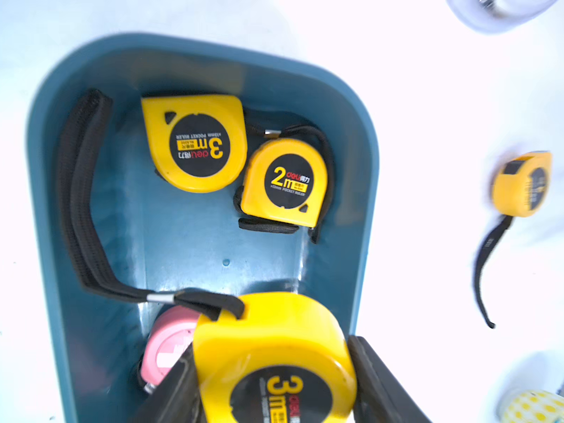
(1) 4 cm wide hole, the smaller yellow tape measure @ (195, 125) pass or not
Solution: no
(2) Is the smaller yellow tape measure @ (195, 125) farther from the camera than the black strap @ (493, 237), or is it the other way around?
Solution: the black strap
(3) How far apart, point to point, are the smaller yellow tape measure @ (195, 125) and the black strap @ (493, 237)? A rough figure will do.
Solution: approximately 33 cm
